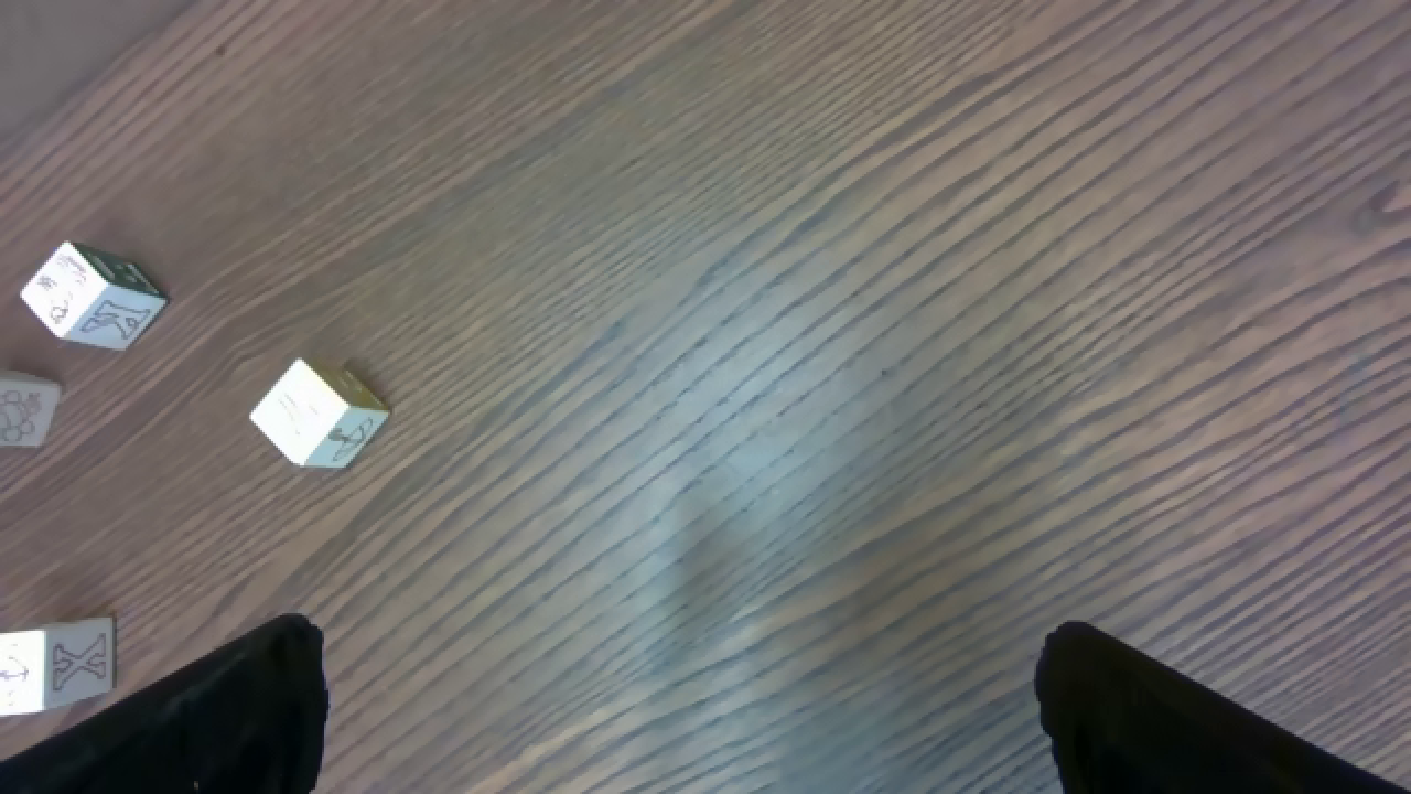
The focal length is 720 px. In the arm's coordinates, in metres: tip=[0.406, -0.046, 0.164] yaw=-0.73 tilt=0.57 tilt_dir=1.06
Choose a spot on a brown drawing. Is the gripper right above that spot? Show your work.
Brown drawing: pixel (71, 662)
Where the gripper would land: (763, 545)
Offset right in the picture ≈ -0.274 m
Offset up in the picture ≈ -0.051 m
Picture right, in the arm's axes = (cos(yaw), sin(yaw)) = (cos(-0.73), sin(-0.73)) = (0.745, -0.667)
Picture up, in the arm's axes = (-sin(yaw), cos(yaw)) = (0.667, 0.745)
Move = offset right · picture right + offset up · picture up = -0.274 · (0.745, -0.667) + (-0.051) · (0.667, 0.745) = (-0.238, 0.145) m
Target = tip + move = (0.406, -0.046) + (-0.238, 0.145) = (0.168, 0.099) m
Length of the move = √((-0.238)² + 0.145²) = 0.279 m
Lined up (within 0.02 m)? 0.279 ≥ 0.02, so no
